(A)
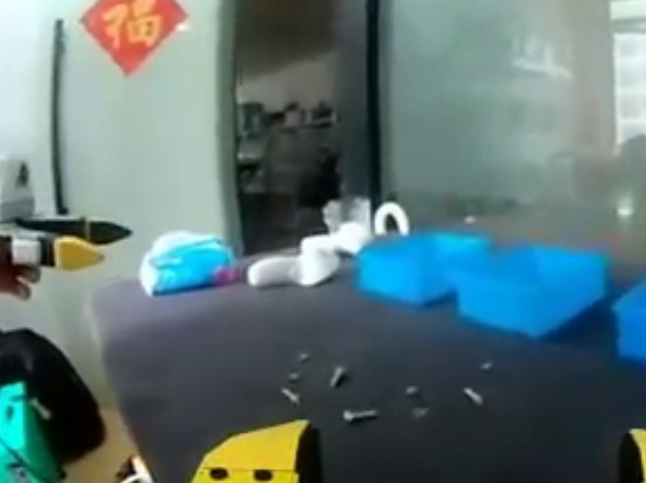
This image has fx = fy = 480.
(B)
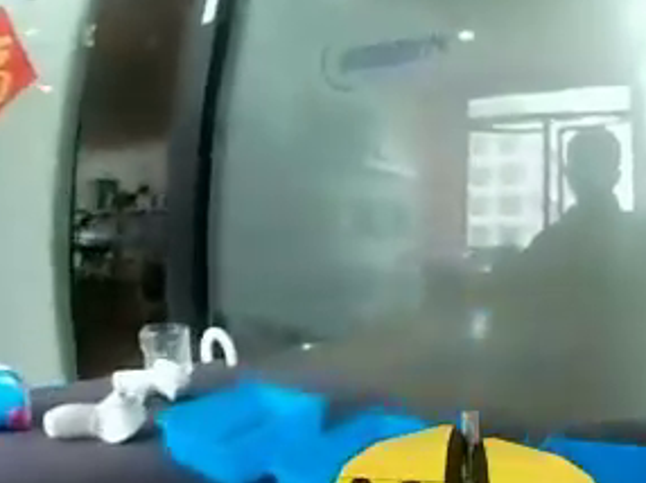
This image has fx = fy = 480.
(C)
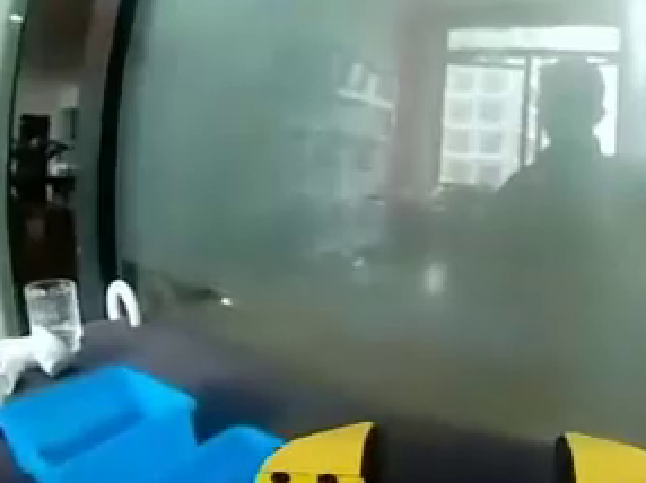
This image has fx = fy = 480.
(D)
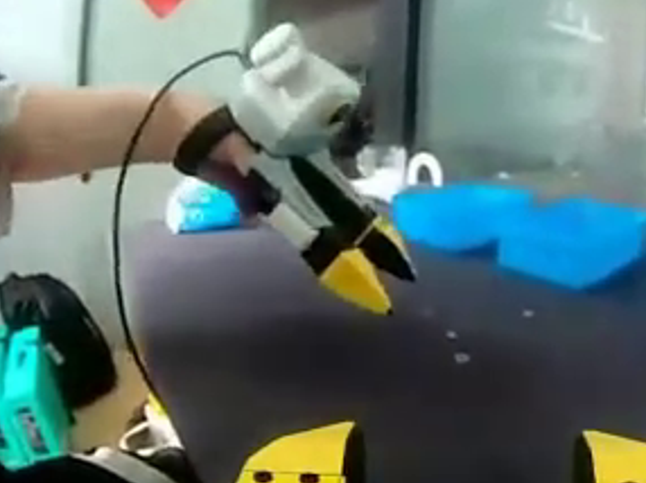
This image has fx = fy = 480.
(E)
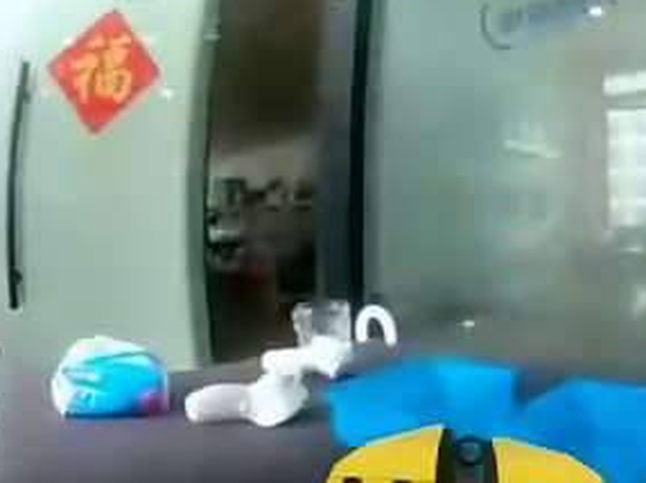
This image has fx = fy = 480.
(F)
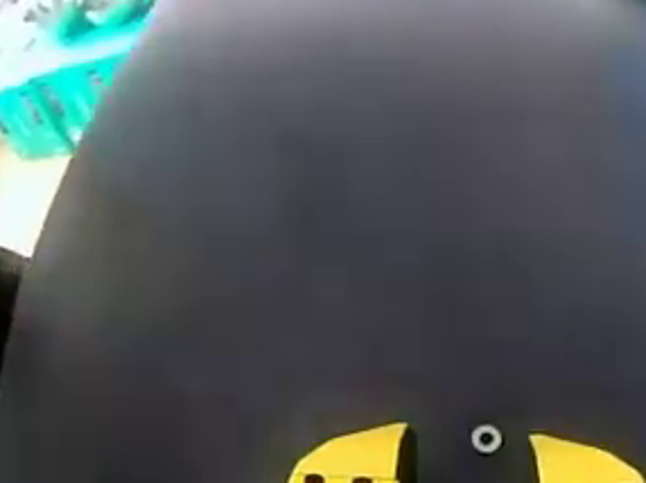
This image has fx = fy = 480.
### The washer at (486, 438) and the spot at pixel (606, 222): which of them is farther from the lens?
the spot at pixel (606, 222)

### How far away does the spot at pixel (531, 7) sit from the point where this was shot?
237mm

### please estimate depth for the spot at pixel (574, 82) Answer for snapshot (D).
701mm

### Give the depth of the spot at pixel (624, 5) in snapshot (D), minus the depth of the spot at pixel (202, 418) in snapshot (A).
226mm

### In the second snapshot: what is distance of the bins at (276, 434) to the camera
466mm

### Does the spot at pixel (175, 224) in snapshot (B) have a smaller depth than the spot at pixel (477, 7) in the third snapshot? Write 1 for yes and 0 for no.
0

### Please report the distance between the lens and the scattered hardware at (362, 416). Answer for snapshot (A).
339mm

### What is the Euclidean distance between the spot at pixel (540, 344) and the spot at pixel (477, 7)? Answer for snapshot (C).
329mm

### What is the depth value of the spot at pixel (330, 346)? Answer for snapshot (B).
793mm

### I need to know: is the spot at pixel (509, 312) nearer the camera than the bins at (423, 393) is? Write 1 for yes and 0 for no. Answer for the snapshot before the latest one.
0

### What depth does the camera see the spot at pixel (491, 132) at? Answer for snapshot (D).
891mm

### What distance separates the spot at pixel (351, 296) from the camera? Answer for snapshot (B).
760mm

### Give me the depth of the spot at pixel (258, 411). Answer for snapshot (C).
483mm

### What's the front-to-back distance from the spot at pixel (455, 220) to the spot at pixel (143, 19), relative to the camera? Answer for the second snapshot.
706mm

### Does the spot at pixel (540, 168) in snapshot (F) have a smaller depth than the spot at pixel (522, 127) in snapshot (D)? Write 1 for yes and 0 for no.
1

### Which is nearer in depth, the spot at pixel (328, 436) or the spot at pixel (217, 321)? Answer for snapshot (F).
the spot at pixel (328, 436)

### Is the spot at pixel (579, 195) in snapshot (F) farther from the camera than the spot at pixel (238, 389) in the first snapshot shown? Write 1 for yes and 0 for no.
0

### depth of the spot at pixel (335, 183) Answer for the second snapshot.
775mm

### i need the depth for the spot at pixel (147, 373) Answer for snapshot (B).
666mm

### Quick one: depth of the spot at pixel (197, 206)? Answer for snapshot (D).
681mm

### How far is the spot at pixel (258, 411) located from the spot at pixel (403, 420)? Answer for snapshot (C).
151mm

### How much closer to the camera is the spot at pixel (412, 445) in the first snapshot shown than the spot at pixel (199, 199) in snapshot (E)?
1432mm

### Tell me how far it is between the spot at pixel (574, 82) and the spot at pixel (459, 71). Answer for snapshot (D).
284mm

